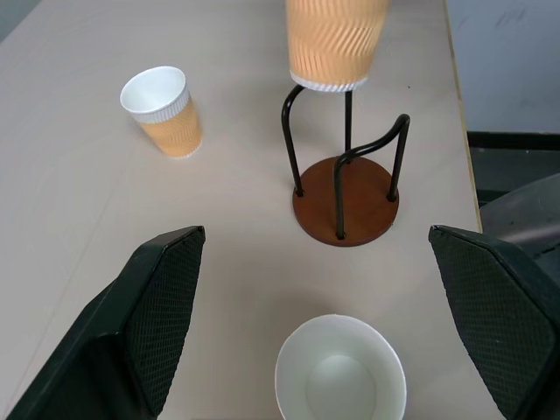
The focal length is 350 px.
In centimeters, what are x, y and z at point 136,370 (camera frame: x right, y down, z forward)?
(-2.6, 2.9, 6.3)

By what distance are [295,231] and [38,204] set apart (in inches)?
12.87

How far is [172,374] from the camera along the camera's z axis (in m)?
0.077

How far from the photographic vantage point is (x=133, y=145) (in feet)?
1.460

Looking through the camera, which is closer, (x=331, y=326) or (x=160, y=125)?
(x=331, y=326)

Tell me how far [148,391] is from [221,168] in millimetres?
350

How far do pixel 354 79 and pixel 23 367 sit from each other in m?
0.392

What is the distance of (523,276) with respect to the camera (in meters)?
0.068

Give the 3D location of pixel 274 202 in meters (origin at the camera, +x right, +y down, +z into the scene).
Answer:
(-0.006, -0.009, 0.369)

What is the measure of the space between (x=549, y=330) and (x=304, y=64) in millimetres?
202

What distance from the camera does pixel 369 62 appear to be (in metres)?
0.221

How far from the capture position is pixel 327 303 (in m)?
0.306

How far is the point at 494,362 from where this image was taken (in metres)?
0.073

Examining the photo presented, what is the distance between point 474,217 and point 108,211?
39.0 cm

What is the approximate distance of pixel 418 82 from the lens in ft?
1.371

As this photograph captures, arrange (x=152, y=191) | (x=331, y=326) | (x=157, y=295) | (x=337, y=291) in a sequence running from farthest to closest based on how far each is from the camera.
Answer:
(x=152, y=191) > (x=337, y=291) > (x=331, y=326) > (x=157, y=295)

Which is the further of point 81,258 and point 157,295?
point 81,258

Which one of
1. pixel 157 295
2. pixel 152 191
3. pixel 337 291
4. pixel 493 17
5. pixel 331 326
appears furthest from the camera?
pixel 493 17

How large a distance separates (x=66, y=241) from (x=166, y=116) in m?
0.185

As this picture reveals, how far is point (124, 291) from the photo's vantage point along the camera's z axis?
0.214ft

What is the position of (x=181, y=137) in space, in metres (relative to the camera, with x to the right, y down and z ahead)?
(-0.113, -0.085, 0.396)

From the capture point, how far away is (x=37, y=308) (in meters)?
0.354
